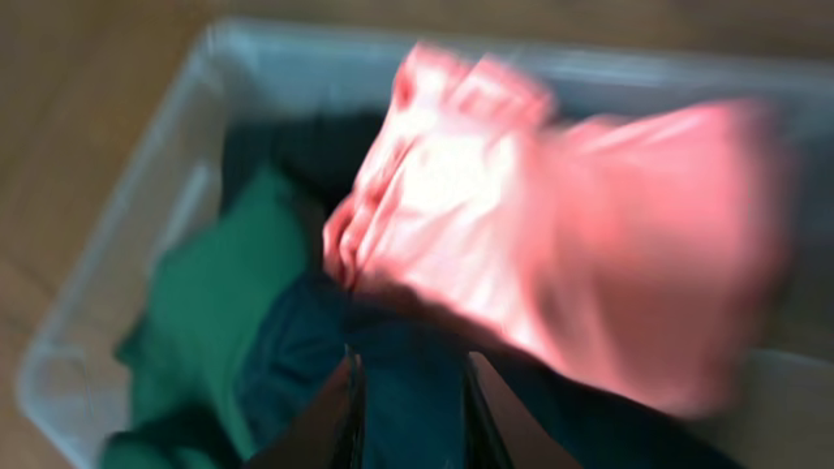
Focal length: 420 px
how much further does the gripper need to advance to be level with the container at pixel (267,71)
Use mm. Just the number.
263
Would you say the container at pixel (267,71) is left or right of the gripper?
left
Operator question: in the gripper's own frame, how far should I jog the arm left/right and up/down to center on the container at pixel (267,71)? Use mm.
110 left, 51 up
